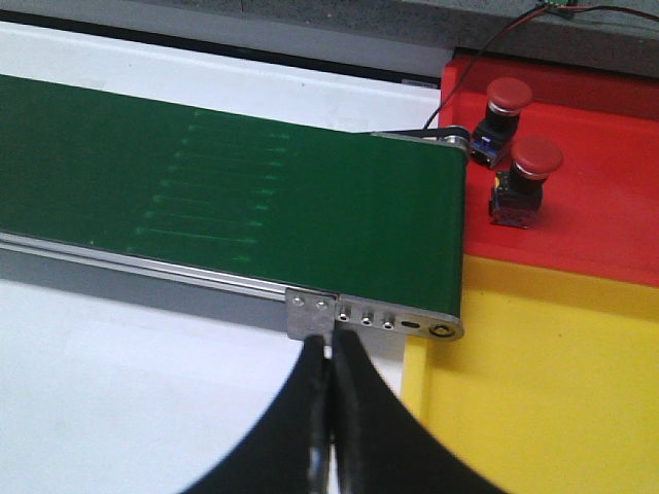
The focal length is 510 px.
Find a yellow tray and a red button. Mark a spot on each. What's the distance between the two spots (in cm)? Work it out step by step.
Yellow tray: at (543, 398), depth ≈ 35.5 cm
Red button: at (509, 93), depth ≈ 43.2 cm
Difference across the image ≈ 23.4 cm
Depth difference = 43.2 - 35.5 = 7.7 cm
Distance = √(difference across the image² + depth difference²) = √(23.4² + 7.7²) = 24.6 cm
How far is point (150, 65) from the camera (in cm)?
56.1
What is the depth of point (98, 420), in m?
0.34
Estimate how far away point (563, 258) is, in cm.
38.8
